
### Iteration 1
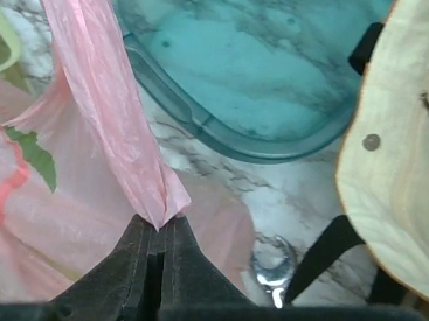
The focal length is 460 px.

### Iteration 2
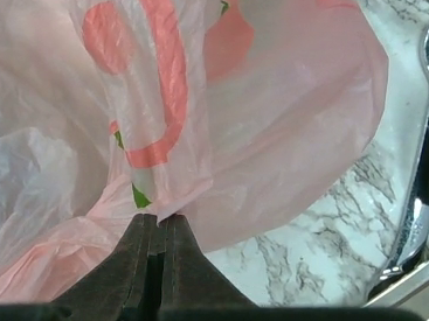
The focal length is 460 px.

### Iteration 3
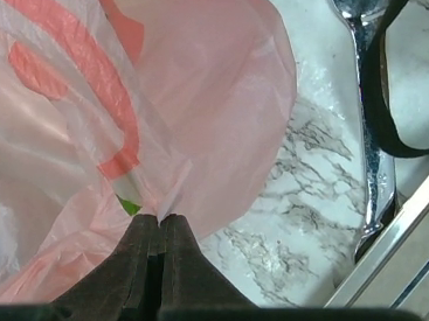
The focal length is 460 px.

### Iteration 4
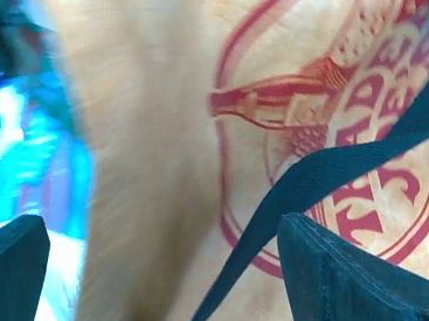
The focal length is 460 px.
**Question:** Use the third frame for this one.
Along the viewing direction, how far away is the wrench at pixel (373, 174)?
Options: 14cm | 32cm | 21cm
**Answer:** 32cm

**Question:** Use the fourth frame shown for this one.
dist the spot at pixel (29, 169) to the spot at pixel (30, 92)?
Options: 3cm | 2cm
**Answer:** 3cm

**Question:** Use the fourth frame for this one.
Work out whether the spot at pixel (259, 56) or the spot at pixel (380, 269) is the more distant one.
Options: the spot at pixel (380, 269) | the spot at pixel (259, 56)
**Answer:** the spot at pixel (259, 56)

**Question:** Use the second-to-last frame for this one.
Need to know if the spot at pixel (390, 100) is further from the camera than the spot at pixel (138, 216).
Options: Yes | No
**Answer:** Yes

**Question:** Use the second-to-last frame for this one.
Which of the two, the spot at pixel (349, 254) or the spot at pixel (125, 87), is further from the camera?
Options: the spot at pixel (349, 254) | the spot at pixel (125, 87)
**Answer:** the spot at pixel (349, 254)

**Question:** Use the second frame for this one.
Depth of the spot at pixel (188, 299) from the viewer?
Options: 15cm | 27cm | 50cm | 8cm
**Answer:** 8cm

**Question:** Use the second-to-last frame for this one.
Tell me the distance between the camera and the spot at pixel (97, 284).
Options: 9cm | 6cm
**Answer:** 9cm

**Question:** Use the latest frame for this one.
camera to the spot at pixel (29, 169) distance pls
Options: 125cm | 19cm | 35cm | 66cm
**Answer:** 19cm

